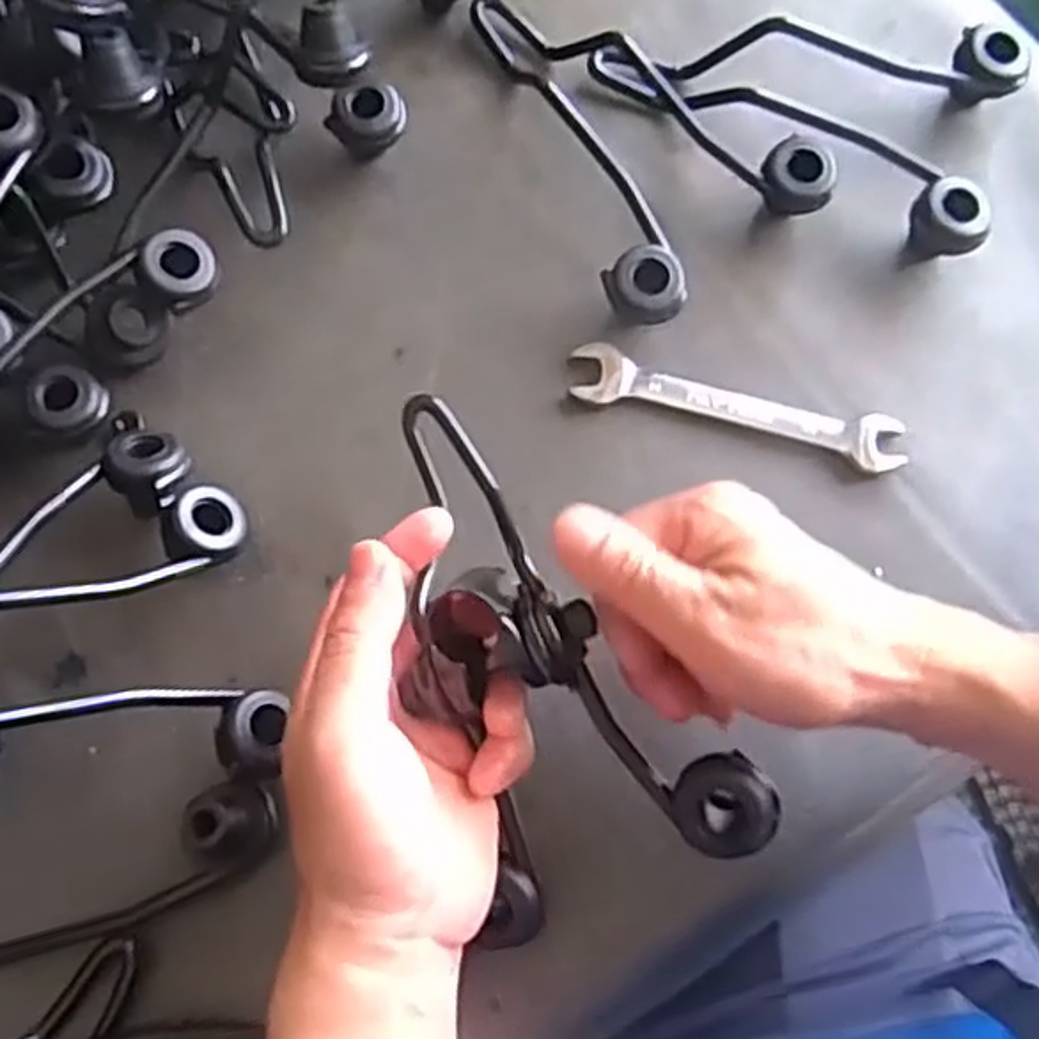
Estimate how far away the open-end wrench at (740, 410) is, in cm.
45.1
